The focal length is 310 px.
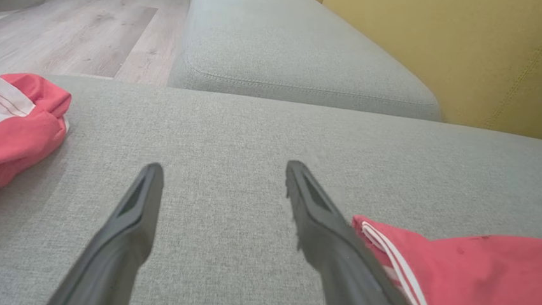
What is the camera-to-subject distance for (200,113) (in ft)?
1.14

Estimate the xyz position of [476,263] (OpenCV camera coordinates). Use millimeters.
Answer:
(129, 70, 215)

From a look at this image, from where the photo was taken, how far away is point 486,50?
654 millimetres

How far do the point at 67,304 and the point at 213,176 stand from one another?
8.07 inches

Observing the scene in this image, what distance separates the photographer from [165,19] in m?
1.91

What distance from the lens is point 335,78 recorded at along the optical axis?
62.6 centimetres

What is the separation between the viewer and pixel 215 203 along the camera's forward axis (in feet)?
0.78

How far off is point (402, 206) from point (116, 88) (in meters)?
0.34

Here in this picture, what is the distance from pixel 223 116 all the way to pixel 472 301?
26.4cm

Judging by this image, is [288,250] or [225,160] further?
[225,160]

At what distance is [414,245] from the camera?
8.68 inches

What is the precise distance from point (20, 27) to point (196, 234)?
1.78m

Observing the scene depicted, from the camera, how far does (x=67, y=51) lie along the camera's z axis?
1.24 meters

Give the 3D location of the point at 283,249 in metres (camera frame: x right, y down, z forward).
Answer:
(0.008, 0.067, 0.218)

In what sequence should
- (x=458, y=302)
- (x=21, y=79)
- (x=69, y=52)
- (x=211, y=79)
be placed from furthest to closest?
(x=69, y=52), (x=211, y=79), (x=21, y=79), (x=458, y=302)

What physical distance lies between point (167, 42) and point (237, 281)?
63.68 inches

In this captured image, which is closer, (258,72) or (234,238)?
(234,238)

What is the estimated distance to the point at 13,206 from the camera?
0.19 metres

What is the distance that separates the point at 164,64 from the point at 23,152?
1.27m

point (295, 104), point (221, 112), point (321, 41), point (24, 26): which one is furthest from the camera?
point (24, 26)

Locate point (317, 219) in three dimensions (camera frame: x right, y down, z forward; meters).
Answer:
(0.011, 0.017, 0.081)

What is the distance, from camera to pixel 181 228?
0.21 metres

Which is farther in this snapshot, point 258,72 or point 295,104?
point 258,72
